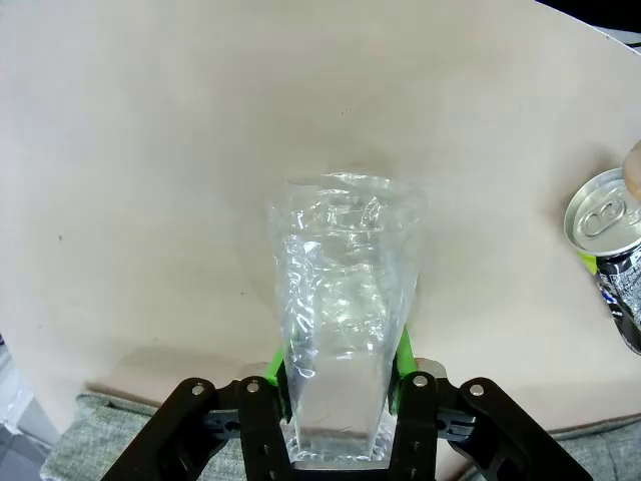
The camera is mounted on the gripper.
Please tell me the depth of the squashed bottle at pixel (x=341, y=292) as seen from the camera. I need it in centimetres.
Answer:
12.6 cm
For my depth test, please say which of the surface at (x=540, y=87) and the surface at (x=220, y=222) is the farther object.
Answer:
the surface at (x=220, y=222)
How far is the surface at (x=520, y=187) from me, looking through this camera, in centimetres?
Answer:
14.8 cm
